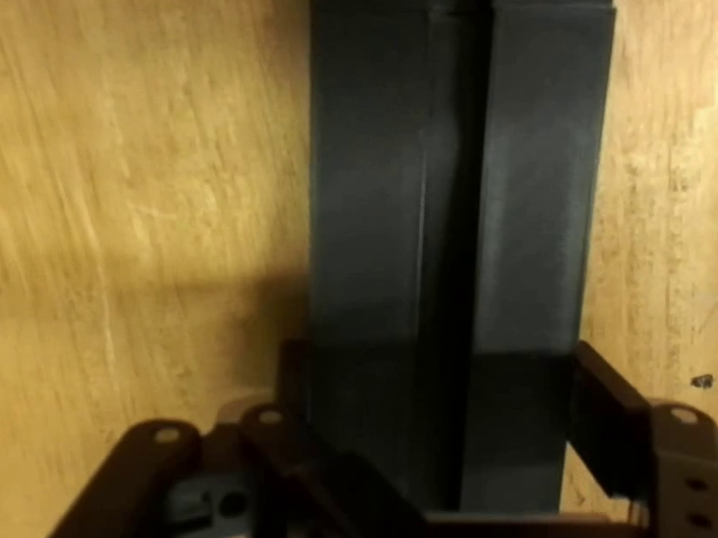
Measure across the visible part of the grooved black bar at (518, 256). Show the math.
Physical size ≈ 2.4 cm
Endpoints: (478, 253), (585, 261)
Size in pixels = √((585 − 478)² + (261 − 253)²) = 107 px
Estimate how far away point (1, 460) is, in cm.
18.4
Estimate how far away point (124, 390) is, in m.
0.177
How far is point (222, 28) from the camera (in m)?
0.149
